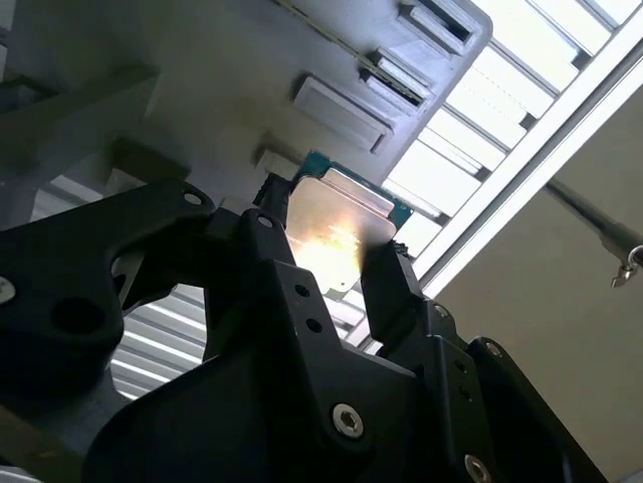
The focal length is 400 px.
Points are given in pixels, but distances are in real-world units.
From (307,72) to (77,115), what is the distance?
0.121 metres

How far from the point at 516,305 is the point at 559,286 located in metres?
0.150

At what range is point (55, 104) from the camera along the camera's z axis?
0.466 feet

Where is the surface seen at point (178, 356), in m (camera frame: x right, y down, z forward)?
(-0.124, 0.101, 0.345)

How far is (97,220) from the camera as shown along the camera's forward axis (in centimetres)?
8.1

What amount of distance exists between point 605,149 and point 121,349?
129.2 cm

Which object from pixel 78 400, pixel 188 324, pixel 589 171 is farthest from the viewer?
pixel 589 171

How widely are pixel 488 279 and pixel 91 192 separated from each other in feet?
4.278

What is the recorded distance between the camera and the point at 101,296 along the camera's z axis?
0.067m

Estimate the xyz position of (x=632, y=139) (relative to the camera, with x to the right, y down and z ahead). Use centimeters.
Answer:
(86.9, -28.3, 109.6)

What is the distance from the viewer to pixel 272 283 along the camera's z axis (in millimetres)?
85

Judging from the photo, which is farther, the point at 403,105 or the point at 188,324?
the point at 188,324

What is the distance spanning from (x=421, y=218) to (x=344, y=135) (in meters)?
0.085

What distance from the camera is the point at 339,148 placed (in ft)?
0.791

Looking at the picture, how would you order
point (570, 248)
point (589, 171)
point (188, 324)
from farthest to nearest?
point (570, 248) > point (589, 171) > point (188, 324)

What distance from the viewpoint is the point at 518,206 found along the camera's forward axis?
0.888 ft

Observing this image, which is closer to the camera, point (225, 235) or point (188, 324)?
point (225, 235)

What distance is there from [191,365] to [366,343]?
0.156m

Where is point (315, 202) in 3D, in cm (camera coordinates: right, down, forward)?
(-0.2, -1.3, 13.8)

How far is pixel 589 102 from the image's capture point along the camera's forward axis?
0.237 m

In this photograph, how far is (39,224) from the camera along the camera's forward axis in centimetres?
7.3

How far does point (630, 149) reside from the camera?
1.111 m

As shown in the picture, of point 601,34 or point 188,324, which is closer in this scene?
point 601,34
